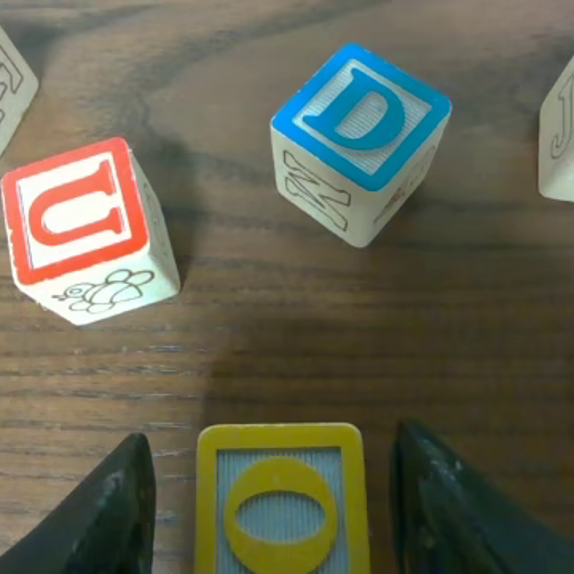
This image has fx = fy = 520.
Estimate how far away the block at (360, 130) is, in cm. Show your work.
Real size ~ 4.0 cm
Edge pixels: (303, 209), (404, 71)
Size in the image = sqrt((404 - 303)**2 + (209 - 71)**2) = 171 px
Depth = focal length * real size / size in the image = 520 * 4.0 / 171 = 12.2 cm
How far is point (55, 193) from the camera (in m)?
0.114
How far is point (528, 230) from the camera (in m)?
0.133
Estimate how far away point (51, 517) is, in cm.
6.6
